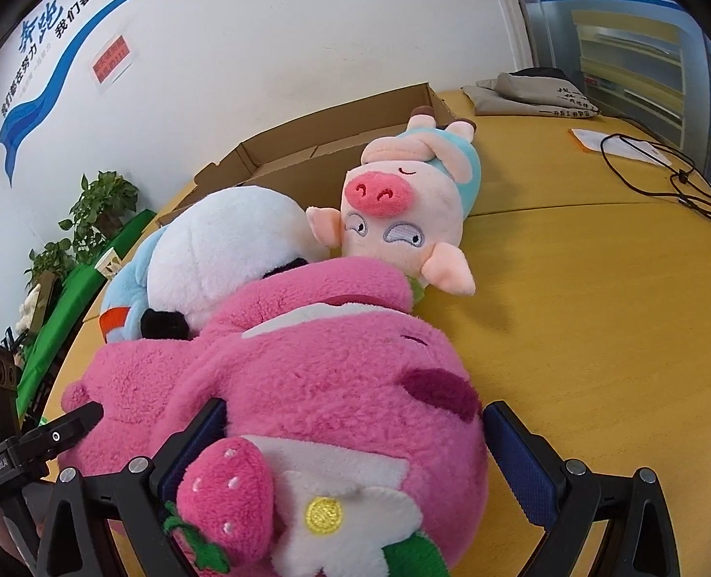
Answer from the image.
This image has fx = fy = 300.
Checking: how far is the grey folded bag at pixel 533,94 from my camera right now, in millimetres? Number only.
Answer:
461
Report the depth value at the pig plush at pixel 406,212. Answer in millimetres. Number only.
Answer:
173
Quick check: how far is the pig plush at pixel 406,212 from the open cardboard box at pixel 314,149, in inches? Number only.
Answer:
19.7
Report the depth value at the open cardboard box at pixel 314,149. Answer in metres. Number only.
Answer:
0.588
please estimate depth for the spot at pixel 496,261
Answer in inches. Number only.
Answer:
8.9
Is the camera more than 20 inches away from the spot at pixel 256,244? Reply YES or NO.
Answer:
NO
